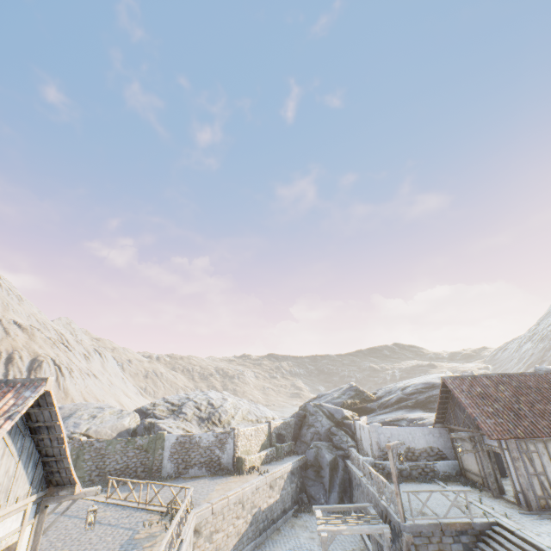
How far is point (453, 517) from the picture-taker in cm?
1203

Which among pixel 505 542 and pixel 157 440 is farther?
pixel 157 440

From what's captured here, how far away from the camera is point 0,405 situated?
6.32 m

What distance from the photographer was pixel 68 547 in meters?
11.5

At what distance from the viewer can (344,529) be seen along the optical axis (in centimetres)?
1237

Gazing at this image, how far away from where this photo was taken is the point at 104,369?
254 ft

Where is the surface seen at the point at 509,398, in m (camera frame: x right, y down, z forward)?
(13.24, 6.95, 15.61)

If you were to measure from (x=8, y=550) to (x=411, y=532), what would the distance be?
1435 centimetres

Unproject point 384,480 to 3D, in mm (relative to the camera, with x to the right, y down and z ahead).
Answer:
(5593, 10545, 14148)

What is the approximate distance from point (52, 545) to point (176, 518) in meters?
6.20

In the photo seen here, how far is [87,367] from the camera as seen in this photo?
61.1 m

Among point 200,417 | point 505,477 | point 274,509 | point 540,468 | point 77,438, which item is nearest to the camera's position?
point 540,468

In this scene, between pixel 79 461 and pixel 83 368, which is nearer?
pixel 79 461

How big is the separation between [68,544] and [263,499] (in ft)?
38.7

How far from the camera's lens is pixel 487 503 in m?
13.8

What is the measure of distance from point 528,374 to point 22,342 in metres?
71.0

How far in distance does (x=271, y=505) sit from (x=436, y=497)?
37.5 ft

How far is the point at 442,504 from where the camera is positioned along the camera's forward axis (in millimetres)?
13867

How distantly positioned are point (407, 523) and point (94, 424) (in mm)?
25465

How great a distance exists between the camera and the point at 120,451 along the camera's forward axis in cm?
2184

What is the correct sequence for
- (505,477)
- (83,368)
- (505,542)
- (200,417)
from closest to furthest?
1. (505,542)
2. (505,477)
3. (200,417)
4. (83,368)

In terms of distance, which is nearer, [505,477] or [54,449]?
[54,449]

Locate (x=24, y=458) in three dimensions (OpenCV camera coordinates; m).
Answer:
(-6.72, 4.90, 7.38)
